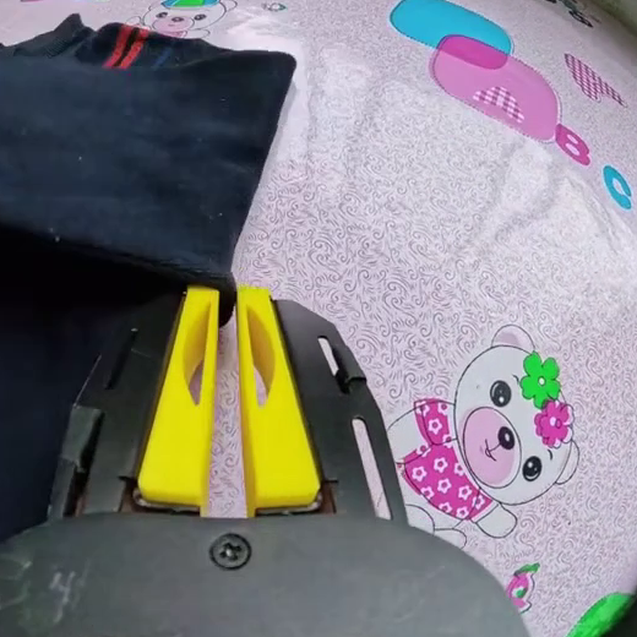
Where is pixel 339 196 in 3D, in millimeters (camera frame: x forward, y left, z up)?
(335, -25, 120)

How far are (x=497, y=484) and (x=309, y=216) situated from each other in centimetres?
30.8

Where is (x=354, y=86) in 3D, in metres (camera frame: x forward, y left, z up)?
(0.376, -0.060, 0.283)

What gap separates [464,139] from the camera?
371 millimetres

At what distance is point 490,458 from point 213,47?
56.6 centimetres

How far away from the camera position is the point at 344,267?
319 millimetres

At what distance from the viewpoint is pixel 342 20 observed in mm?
416

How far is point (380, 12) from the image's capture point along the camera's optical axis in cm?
43.1

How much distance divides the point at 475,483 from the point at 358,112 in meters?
0.400

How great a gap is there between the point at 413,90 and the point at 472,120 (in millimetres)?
84

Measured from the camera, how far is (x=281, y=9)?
1.353 feet

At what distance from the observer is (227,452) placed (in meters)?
0.267

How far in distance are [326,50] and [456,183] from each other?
255mm

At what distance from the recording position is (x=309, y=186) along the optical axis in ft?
1.098

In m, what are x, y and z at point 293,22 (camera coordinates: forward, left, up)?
(0.404, 0.009, 0.439)

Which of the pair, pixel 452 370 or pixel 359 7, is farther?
pixel 359 7

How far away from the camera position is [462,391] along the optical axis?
0.991ft

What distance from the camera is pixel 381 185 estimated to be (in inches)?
13.51

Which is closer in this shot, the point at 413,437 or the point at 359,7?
the point at 413,437

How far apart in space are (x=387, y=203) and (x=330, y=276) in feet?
0.325
